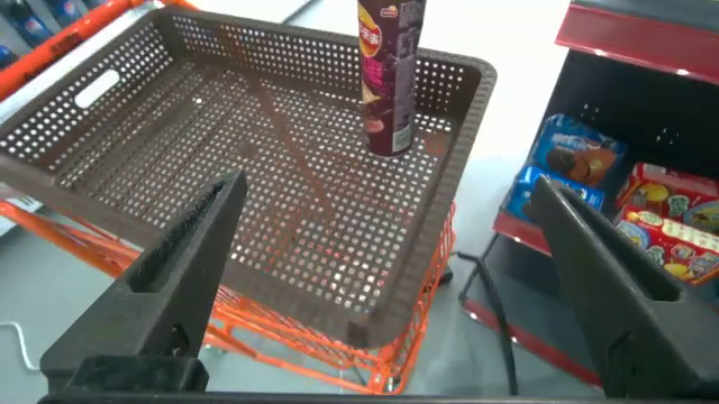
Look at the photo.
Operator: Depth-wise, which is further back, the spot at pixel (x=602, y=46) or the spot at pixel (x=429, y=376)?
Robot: spot at pixel (x=429, y=376)
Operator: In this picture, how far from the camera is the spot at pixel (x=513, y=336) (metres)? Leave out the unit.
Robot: 1.069
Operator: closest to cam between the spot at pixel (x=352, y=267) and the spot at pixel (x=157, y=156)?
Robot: spot at pixel (x=352, y=267)
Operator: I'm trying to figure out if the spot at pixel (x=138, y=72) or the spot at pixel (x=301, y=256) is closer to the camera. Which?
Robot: spot at pixel (x=301, y=256)
